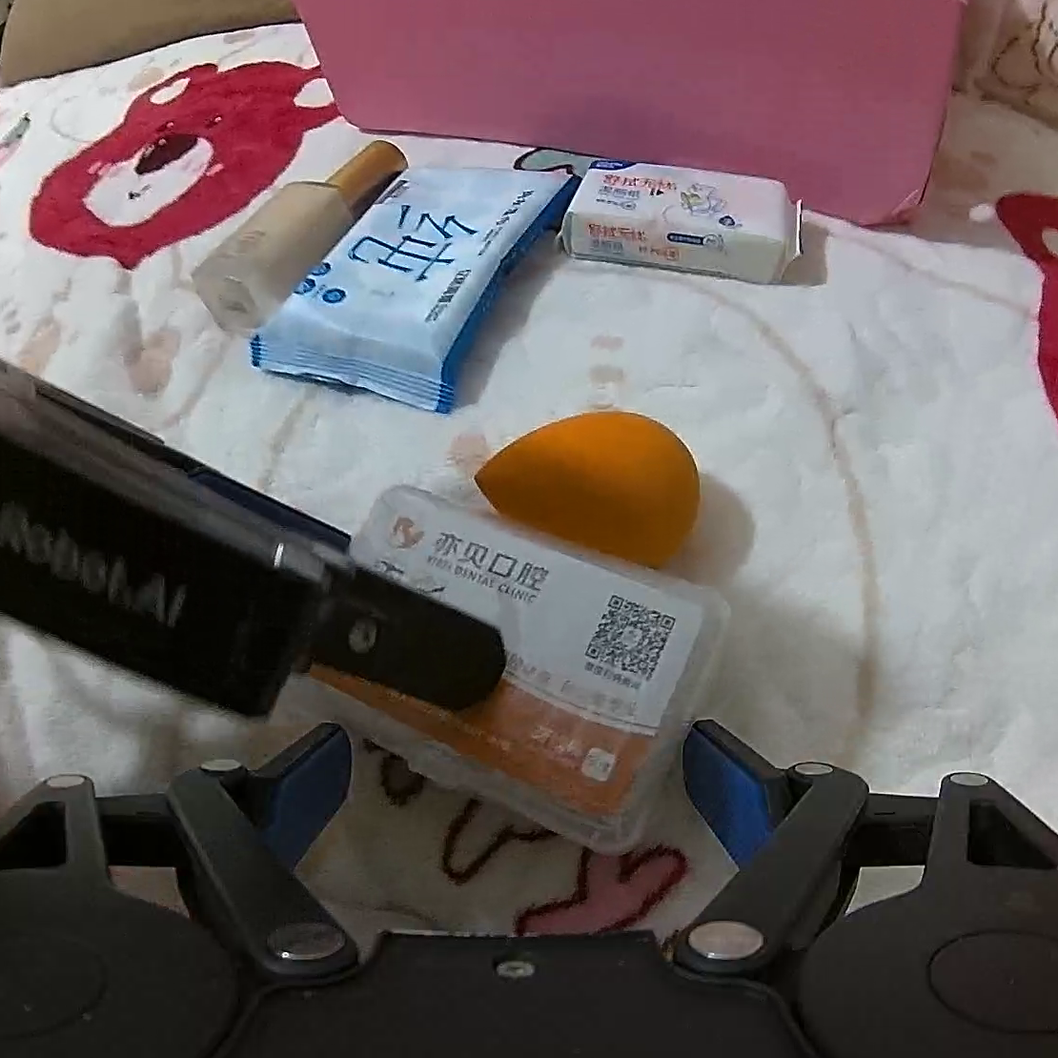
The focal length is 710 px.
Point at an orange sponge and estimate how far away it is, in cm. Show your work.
Pixel: (590, 478)
Edge pixels: (504, 447), (699, 509)
Size in pixels = sqrt((699 - 504)^2 + (509 - 447)^2) = 205 px
Real size ≈ 4.9 cm
Distance = focal length * real size / size in pixels = 710 * 4.9 / 205 = 17.0 cm
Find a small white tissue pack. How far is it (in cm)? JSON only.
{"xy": [675, 215], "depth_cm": 22.0}
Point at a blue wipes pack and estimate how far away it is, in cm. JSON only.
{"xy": [409, 288], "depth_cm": 22.1}
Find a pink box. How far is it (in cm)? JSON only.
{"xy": [619, 58], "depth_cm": 21.5}
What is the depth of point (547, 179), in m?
0.247
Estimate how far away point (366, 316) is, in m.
0.213
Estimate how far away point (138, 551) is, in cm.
6.3
